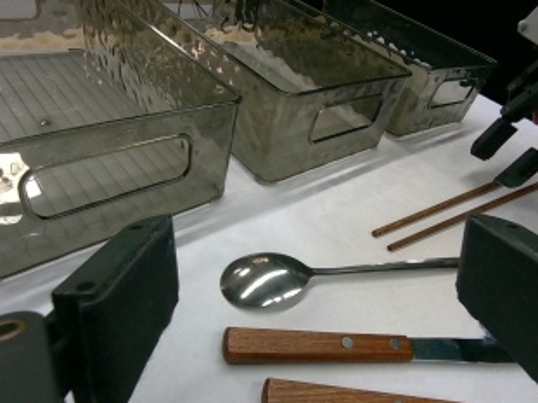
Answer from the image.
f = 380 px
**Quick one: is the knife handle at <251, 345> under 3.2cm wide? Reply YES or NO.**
YES

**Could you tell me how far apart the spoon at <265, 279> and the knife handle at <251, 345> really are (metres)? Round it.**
approximately 0.05m

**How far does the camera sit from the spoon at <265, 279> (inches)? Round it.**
approximately 9in

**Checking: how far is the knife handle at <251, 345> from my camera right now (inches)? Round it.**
approximately 7in

